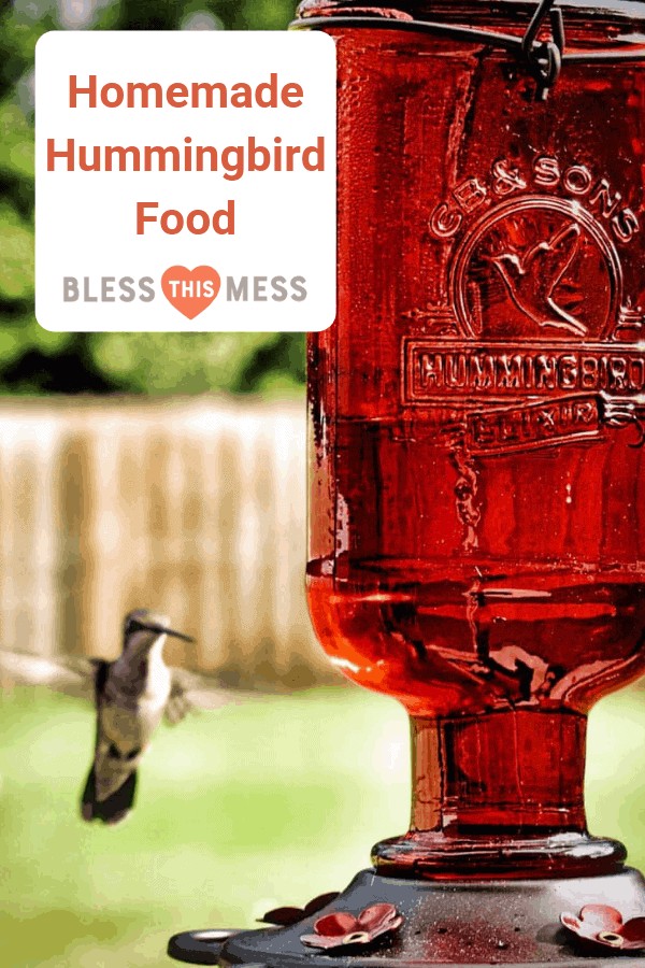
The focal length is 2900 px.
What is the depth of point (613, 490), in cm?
82.0
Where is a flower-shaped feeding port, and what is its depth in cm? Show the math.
Location: (354, 927)
Endpoints: (300, 939), (402, 915)
Size in the image = sqrt((402 - 300)^2 + (939 - 915)^2) = 105 px
True size: about 2.9 cm
Depth = focal length * true size / size in the image = 2900 * 2.9 / 105 = 80.1 cm
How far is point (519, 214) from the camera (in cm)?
81.9
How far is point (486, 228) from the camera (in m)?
0.817
